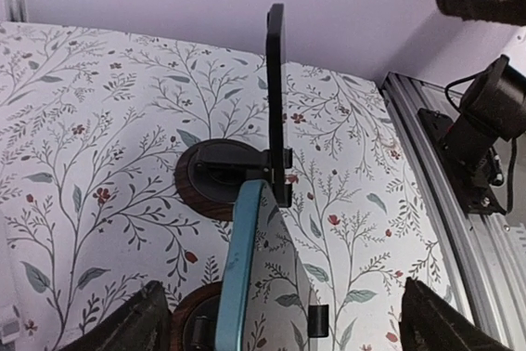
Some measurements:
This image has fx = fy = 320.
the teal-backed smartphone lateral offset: 0.006 m to the left.
